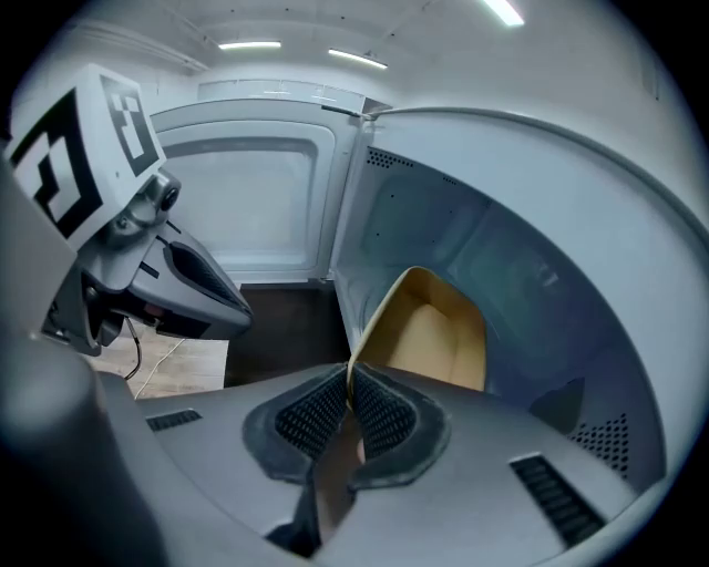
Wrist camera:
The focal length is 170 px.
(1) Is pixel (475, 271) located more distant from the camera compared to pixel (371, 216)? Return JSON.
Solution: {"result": true}
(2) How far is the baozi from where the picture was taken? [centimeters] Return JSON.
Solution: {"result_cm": null}
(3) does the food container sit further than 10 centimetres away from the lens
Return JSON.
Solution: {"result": true}
